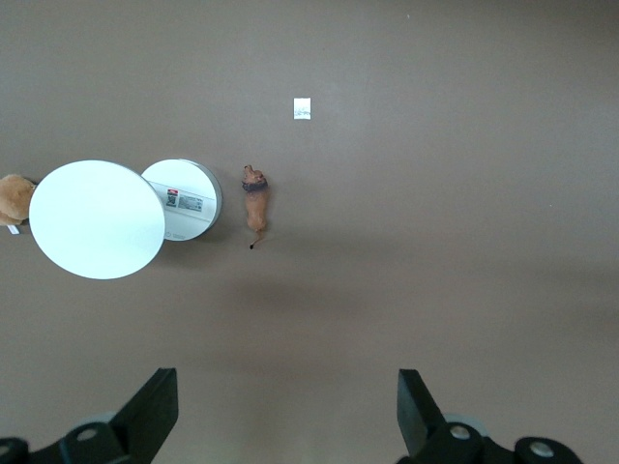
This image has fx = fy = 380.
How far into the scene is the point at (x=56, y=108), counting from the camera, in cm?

Estimated at 53.7 centimetres.

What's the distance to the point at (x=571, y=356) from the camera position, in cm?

Depth: 63.5 centimetres.

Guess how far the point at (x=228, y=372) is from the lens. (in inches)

Estimated at 24.6 inches.

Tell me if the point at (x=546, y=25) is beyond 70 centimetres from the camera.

No.

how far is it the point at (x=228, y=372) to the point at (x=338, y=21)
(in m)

0.568 metres

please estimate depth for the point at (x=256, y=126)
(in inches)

Its depth is about 21.6 inches.

